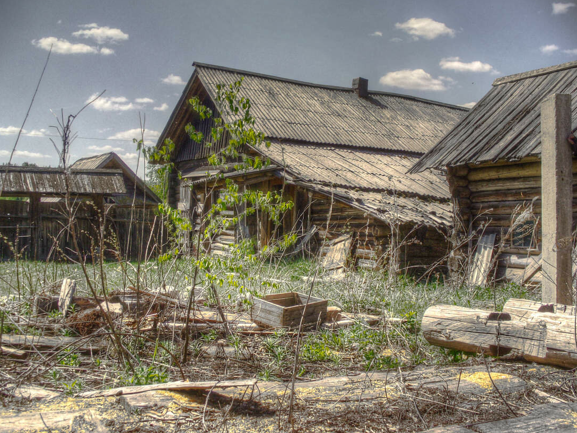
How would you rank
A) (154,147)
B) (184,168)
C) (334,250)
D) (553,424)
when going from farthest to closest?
(184,168), (334,250), (154,147), (553,424)

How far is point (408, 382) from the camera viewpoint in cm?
325

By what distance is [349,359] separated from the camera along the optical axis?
4.06 m

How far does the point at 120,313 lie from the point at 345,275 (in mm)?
3317

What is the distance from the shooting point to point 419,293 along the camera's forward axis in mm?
6103

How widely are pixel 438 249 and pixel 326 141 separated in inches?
206

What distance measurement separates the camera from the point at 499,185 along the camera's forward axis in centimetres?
865

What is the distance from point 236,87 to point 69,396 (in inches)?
107

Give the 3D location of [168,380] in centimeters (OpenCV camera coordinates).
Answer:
(-86, 118, 317)

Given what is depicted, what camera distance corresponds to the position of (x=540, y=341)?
341 cm

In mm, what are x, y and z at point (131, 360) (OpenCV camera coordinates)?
(-1253, 1147, 3526)

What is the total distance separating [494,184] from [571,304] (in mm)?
4912

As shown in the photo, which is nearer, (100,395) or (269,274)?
(100,395)

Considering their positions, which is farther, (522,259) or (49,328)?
(522,259)

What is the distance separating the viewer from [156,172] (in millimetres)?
3960

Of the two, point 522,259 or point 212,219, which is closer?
point 212,219

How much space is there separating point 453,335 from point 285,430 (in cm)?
190

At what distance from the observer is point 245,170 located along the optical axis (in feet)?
13.8

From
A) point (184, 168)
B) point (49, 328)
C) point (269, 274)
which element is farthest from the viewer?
point (184, 168)

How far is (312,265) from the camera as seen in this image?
8.57 metres

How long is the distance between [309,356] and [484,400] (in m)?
1.53

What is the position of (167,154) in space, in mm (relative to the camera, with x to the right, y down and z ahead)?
(-1015, -522, 3715)

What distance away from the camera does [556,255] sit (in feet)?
13.6
